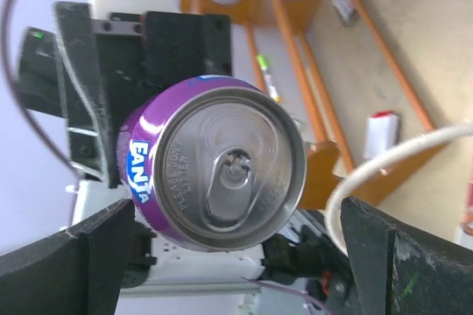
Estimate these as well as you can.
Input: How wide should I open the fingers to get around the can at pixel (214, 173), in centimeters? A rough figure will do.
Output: about 6 cm
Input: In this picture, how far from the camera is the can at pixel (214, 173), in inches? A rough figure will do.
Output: about 4 in
